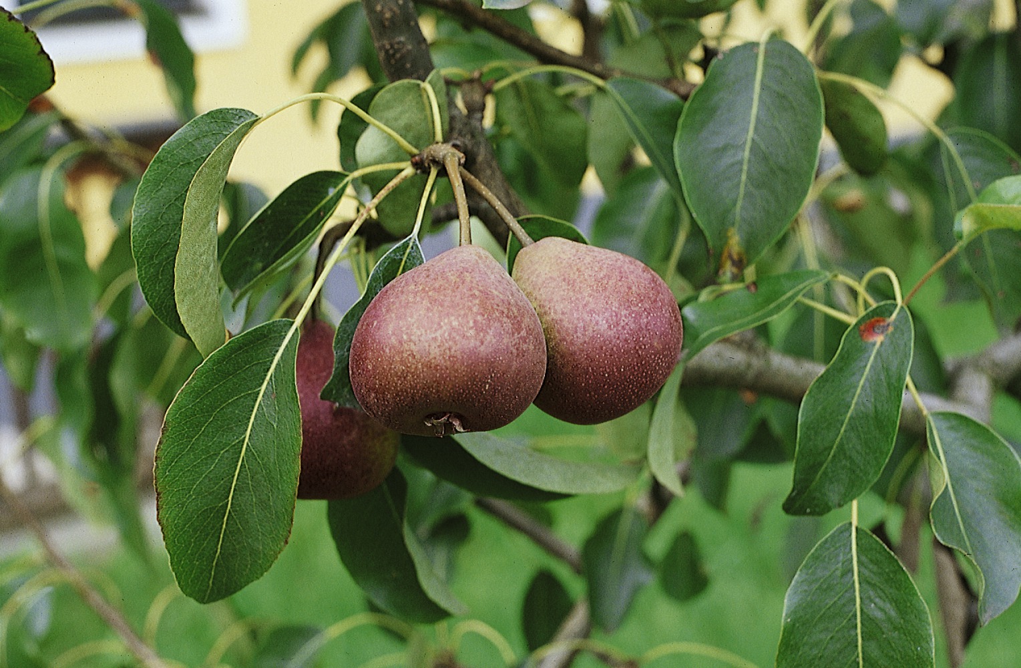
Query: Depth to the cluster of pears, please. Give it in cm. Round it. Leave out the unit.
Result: 46
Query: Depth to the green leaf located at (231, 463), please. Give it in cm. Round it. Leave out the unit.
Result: 50
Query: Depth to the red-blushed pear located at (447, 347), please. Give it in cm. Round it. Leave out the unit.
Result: 46
